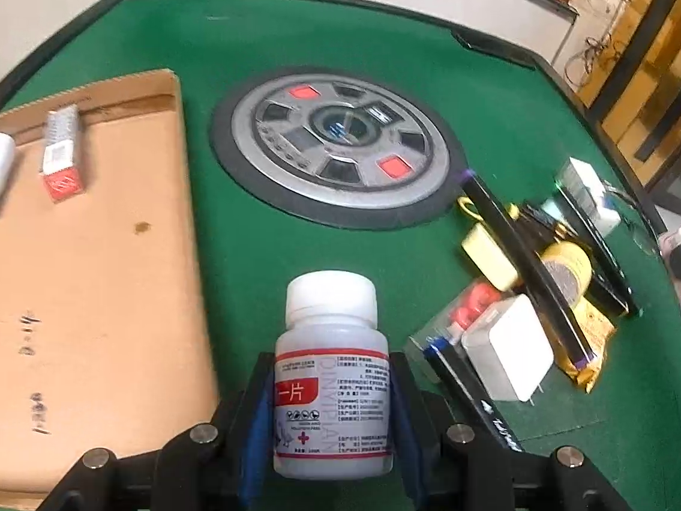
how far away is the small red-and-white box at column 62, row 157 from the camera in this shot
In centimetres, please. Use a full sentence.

The range from the camera to the small red-and-white box at column 62, row 157 is 18.4 centimetres.

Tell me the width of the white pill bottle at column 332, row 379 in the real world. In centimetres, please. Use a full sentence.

In reality, the white pill bottle at column 332, row 379 is 3.1 centimetres wide.

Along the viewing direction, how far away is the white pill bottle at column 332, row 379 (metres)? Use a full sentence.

The white pill bottle at column 332, row 379 has a depth from the camera of 0.086 metres.

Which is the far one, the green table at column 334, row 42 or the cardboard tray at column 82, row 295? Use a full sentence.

Looking at the green table at column 334, row 42 and the cardboard tray at column 82, row 295, the one further back is the green table.

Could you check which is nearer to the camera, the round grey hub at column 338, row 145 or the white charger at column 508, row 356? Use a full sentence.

In this photo, of the round grey hub at column 338, row 145 and the white charger at column 508, row 356, the one closer to the camera is the white charger.

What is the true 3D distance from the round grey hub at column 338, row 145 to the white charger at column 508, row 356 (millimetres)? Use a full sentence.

The distance from the round grey hub at column 338, row 145 to the white charger at column 508, row 356 is 192 millimetres.

